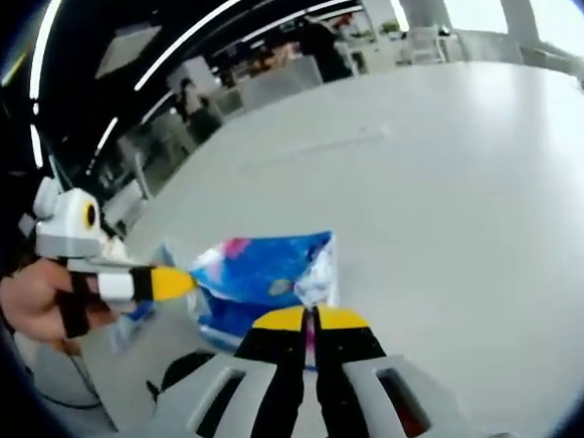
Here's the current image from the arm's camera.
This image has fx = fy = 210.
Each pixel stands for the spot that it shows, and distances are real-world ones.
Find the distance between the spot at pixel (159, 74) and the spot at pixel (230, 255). 177.4 in
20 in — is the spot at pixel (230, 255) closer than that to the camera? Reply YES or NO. YES
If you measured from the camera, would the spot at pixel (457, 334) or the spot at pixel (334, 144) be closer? the spot at pixel (457, 334)
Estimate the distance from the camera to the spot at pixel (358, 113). 15.6 in
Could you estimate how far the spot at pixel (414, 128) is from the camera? 10.7 in
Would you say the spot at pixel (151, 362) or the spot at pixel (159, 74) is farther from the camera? the spot at pixel (159, 74)
